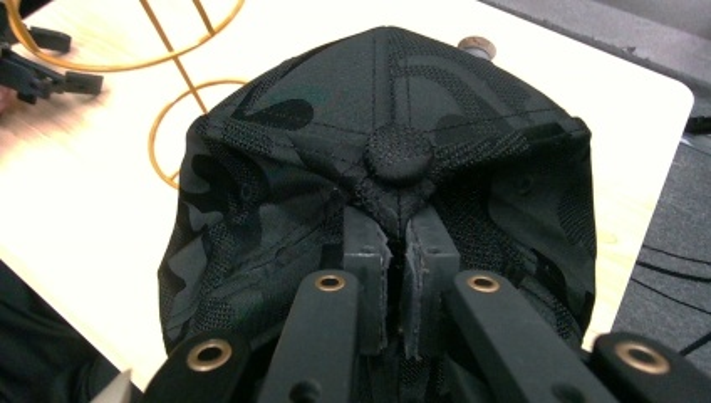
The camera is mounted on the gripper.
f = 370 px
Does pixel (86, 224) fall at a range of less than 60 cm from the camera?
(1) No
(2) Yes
2
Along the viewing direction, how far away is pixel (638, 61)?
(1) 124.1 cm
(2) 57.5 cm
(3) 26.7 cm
1
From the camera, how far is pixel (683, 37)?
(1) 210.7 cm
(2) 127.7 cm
2
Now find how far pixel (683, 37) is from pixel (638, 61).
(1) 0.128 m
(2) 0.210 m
2
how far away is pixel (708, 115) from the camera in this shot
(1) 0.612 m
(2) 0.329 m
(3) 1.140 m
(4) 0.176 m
3
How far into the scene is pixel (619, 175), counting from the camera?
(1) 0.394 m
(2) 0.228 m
1
